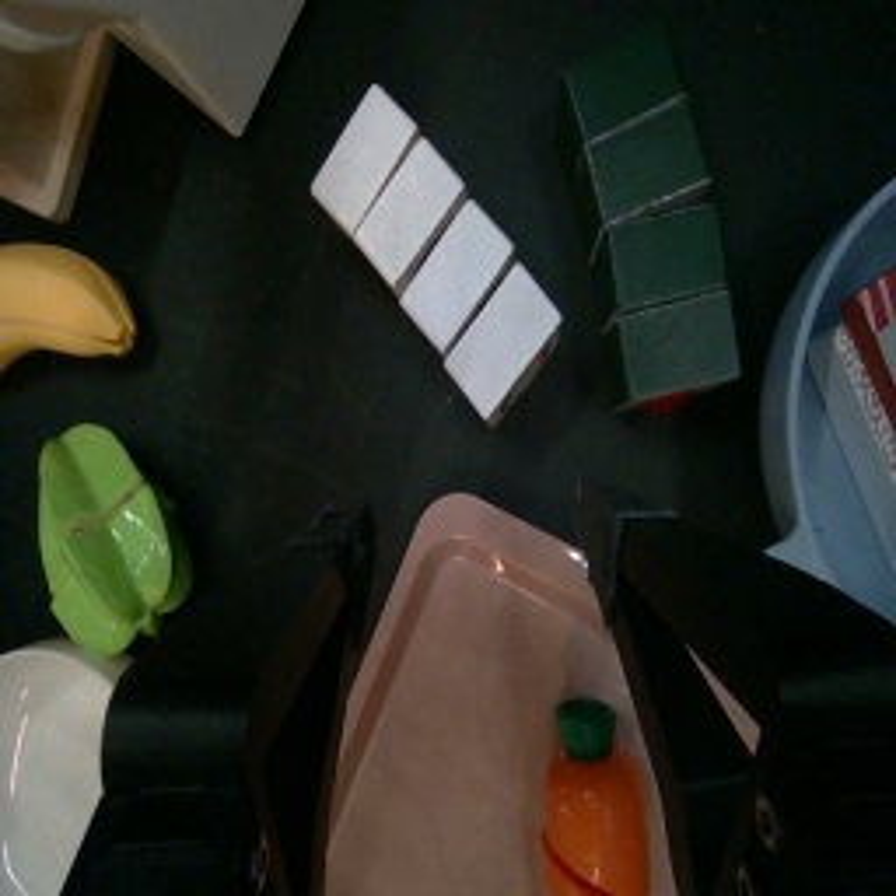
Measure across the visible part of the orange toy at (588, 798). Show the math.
Physical span ~ 2.9 cm
Edge pixels: (547, 798), (638, 798)
Apparent span = 638 - 547 = 91 px
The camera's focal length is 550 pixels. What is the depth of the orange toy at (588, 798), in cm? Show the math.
Depth = focal length * physical span / apparent span = 550 * 2.9 / 91 = 17.5 cm
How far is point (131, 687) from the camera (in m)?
0.072
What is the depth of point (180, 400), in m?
0.237
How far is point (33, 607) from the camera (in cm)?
24.6
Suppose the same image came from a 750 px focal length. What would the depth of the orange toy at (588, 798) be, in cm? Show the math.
Depth = focal length * physical span / apparent span = 750 * 2.9 / 91 = 23.9 cm
